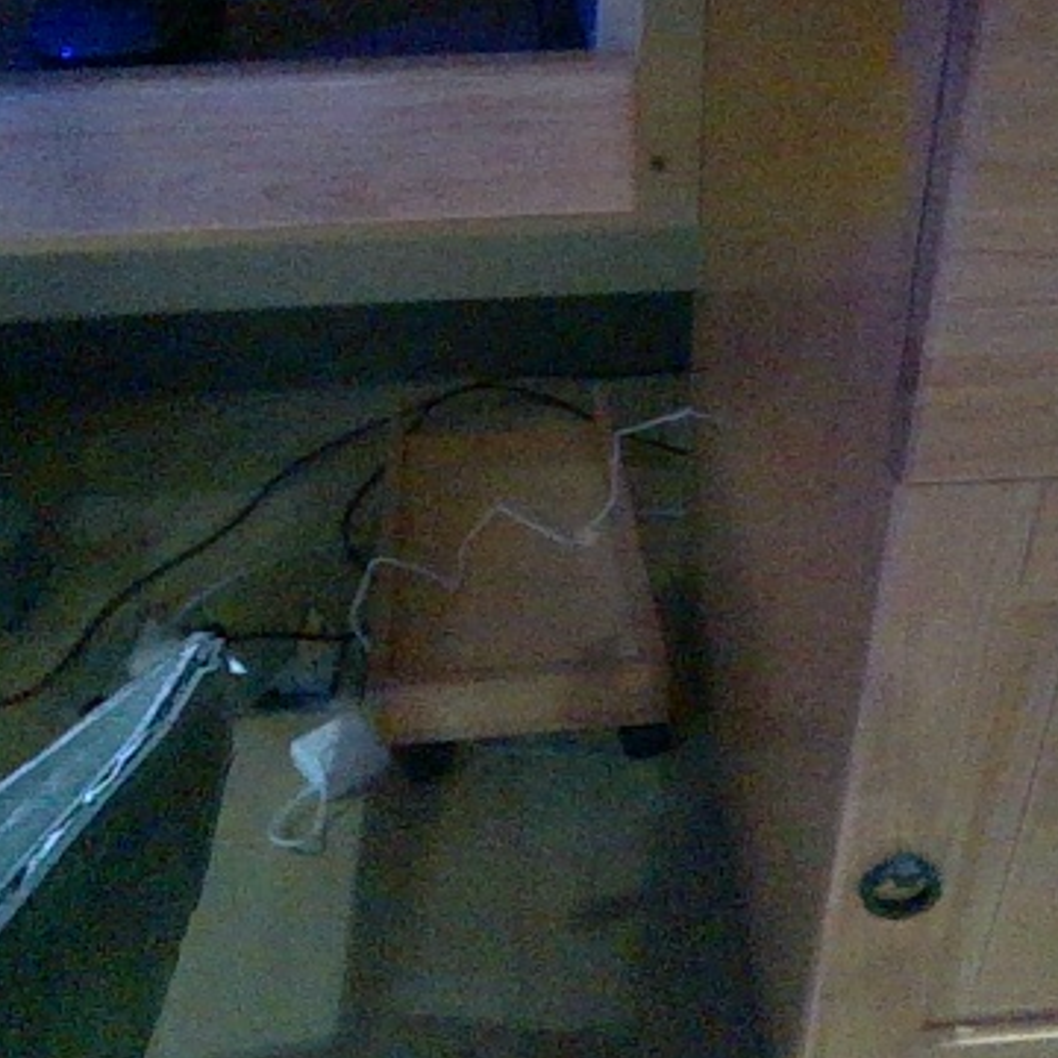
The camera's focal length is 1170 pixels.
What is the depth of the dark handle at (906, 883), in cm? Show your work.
True size ≈ 4.0 cm
Edge pixels: (864, 905), (935, 869)
Size in pixels = √((935 - 864)² + (905 - 869)²) = 80 px
Depth = focal length × true size / size in pixels = 1170 × 4.0 / 80 = 58.5 cm
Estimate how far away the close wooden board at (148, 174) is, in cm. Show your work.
True size ≈ 4.9 cm
Edge pixels: (145, 72), (151, 239)
Size in pixels = √((151 - 145)² + (239 - 72)²) = 167 px
Depth = focal length × true size / size in pixels = 1170 × 4.9 / 167 = 34.3 cm
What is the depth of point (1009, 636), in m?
0.50
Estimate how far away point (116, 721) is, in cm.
8.5
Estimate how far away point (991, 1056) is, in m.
0.66
